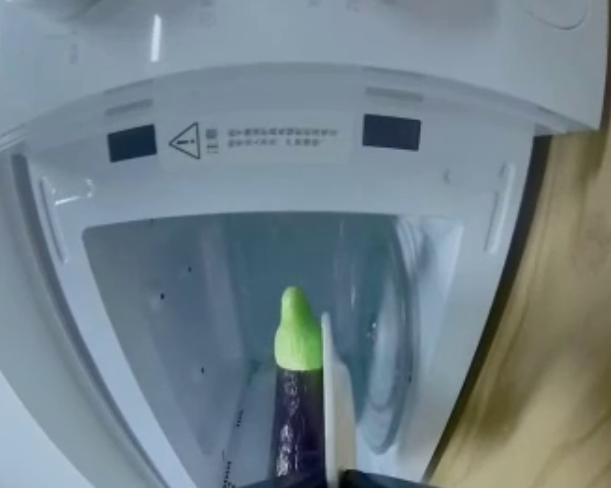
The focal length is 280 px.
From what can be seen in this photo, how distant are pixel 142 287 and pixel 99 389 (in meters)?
0.08

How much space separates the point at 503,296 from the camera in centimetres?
14.8

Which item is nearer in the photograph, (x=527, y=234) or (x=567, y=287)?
(x=567, y=287)

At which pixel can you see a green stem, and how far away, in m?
(294,328), 0.129 m

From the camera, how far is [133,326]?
15.9 centimetres

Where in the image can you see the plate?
(335, 412)

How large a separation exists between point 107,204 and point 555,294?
0.697 feet

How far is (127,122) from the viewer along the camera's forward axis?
11.0 centimetres

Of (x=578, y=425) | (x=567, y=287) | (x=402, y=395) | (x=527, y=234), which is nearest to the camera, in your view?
(x=578, y=425)

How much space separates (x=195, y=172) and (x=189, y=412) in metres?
0.20

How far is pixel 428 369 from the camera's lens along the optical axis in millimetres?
152

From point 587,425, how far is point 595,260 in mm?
70

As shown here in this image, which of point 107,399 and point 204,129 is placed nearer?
point 204,129

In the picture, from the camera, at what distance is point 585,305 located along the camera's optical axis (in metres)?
0.09

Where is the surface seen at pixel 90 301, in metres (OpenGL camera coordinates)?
(-0.118, -0.024, -0.136)

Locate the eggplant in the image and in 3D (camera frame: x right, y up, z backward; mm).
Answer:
(294,412), at (-6, -73, -109)

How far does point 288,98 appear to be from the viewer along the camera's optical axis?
109 millimetres

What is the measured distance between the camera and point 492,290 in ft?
0.44

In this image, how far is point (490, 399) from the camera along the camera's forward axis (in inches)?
5.47

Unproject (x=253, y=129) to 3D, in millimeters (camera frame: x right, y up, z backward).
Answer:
(-20, 45, -113)
